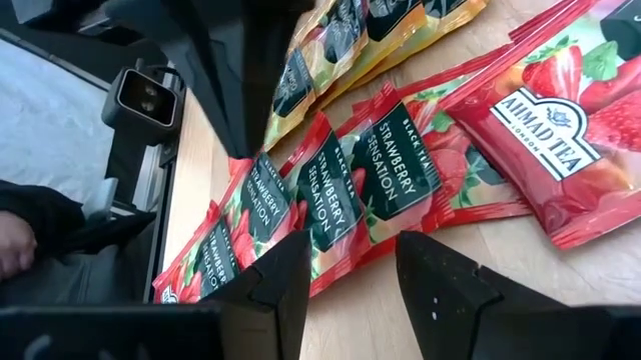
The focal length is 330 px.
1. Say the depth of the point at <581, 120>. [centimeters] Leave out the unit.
9.5
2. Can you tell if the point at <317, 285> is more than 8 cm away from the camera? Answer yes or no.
yes
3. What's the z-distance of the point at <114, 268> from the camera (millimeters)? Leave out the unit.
629
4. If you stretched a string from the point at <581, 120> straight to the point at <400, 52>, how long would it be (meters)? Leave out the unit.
0.086
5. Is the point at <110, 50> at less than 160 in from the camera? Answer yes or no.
yes
